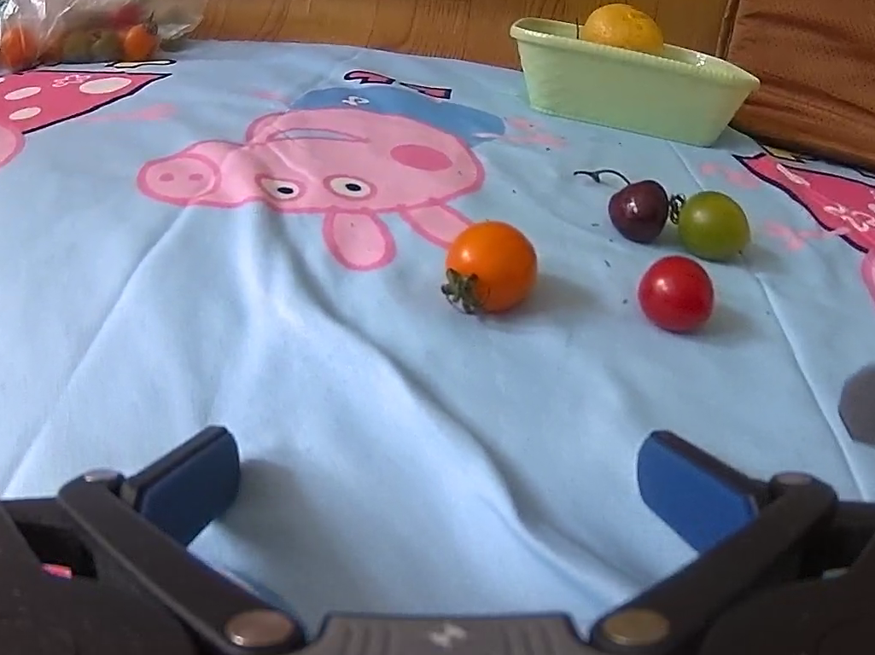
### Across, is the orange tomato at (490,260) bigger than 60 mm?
no

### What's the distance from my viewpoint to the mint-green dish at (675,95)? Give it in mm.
381 mm

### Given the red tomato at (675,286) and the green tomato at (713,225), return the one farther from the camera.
the green tomato

